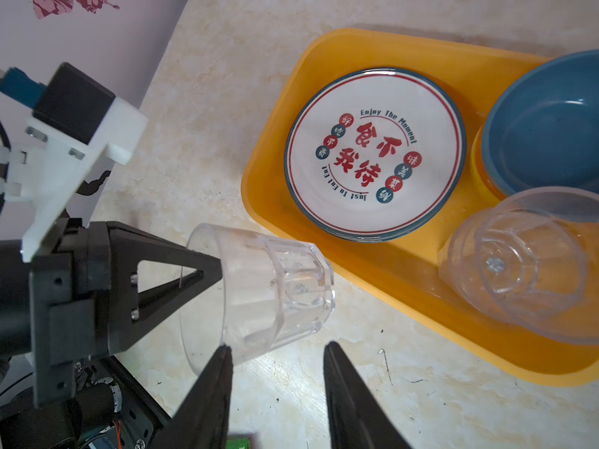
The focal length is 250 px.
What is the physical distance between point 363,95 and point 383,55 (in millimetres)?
44

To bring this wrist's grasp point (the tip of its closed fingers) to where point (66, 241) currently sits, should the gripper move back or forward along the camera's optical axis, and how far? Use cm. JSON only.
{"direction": "forward", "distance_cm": 2.1}

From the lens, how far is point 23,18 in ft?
1.155

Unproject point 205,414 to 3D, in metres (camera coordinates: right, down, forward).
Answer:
(-0.024, 0.045, 0.064)

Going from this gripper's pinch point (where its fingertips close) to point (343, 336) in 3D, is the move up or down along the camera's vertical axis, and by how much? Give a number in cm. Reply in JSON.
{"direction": "down", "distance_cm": 8.2}

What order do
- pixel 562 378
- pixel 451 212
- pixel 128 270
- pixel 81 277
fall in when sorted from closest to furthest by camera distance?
pixel 81 277
pixel 128 270
pixel 562 378
pixel 451 212

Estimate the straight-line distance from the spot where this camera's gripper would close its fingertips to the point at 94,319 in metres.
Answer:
0.089

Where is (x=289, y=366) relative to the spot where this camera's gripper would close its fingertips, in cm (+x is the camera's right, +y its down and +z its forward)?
(-0.5, 12.5, 23.7)

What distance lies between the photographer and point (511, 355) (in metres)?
0.228

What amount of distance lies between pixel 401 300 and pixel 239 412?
262 millimetres

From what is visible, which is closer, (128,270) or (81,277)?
(81,277)

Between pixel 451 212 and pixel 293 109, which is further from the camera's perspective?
pixel 293 109

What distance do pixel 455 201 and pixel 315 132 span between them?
0.603ft

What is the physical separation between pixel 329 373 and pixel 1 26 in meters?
0.628

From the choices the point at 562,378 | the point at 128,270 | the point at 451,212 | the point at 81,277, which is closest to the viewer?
the point at 81,277

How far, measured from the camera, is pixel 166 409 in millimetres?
374

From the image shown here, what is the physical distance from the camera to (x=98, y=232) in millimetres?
135

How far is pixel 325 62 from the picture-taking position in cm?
32.7

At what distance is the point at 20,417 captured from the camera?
26.9 centimetres

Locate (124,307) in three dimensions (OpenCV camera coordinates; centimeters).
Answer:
(-10.2, 4.5, 14.0)

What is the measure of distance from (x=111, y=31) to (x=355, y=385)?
2.247 feet

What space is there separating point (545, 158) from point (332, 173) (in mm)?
193

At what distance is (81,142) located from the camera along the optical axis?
4.65 inches

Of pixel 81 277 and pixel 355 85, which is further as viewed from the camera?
pixel 355 85

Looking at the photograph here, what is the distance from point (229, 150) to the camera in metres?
0.412

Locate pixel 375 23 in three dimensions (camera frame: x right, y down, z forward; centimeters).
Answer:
(11.1, -28.1, 37.3)

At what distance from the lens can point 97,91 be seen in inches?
4.71
